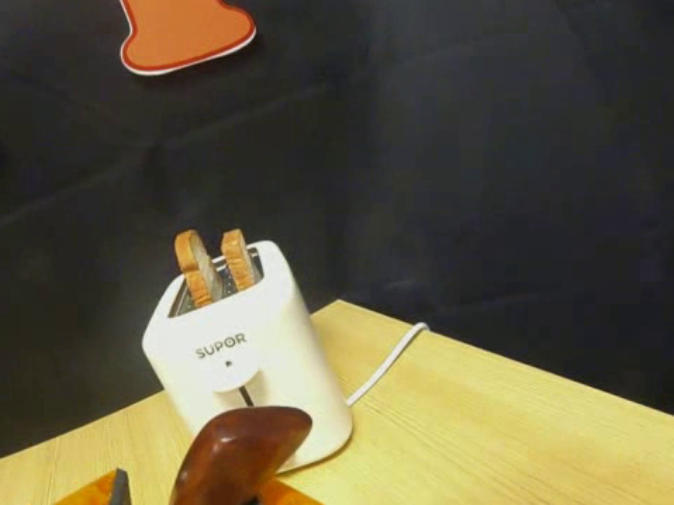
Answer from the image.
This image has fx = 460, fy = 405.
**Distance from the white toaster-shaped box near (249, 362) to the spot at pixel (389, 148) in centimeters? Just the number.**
36.5

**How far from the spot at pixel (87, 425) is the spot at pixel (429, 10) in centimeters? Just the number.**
68.7

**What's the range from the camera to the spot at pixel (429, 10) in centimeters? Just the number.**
46.6

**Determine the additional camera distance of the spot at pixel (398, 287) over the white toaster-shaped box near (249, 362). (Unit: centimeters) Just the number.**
32.2

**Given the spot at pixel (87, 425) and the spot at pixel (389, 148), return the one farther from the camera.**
spot at pixel (389, 148)

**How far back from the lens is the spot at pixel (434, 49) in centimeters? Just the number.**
48.3

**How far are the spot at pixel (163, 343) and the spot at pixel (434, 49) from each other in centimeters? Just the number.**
46.8

